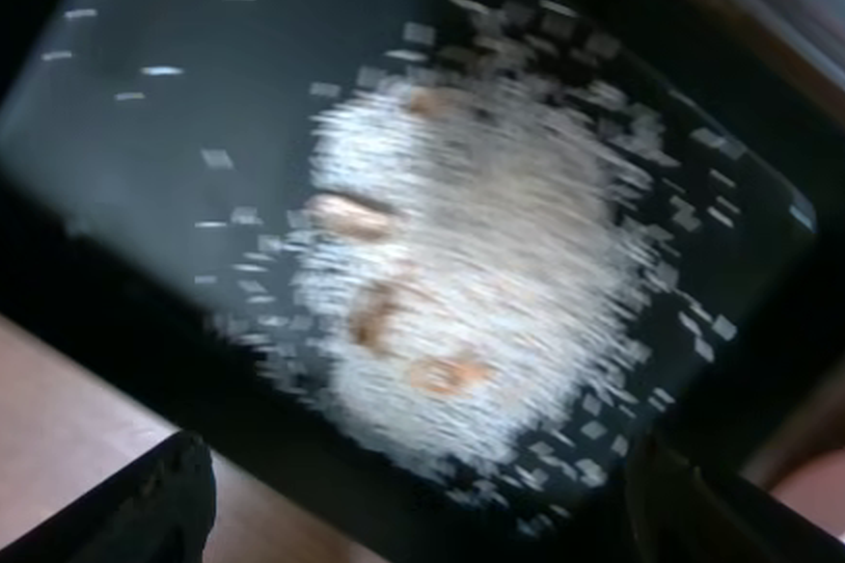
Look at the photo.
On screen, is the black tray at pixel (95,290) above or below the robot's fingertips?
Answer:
above
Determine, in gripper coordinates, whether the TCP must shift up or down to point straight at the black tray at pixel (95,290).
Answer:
down
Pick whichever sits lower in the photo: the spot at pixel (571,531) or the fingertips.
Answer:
the spot at pixel (571,531)
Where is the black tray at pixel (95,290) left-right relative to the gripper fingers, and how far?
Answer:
4.3 inches left
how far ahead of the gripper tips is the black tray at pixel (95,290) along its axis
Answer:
4.5 inches
